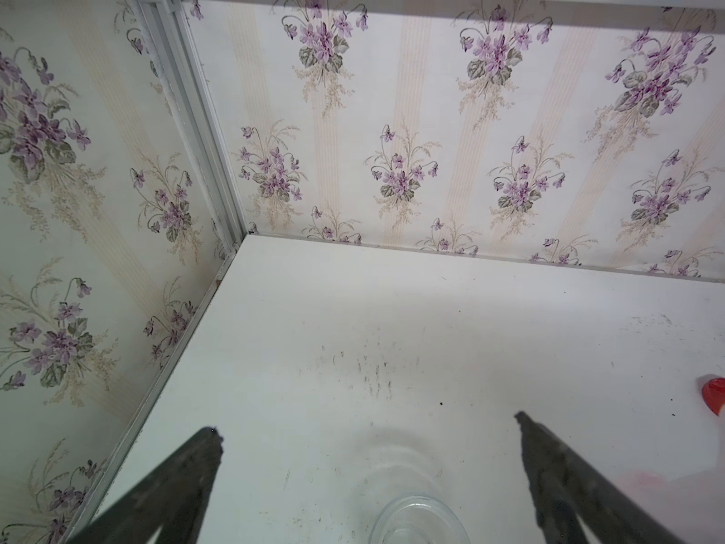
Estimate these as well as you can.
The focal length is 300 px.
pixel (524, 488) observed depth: 0.34m
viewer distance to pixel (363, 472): 0.35m
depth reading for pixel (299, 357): 0.44m
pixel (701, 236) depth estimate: 0.53m
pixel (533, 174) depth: 0.50m
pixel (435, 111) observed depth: 0.45m
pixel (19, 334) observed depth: 0.30m
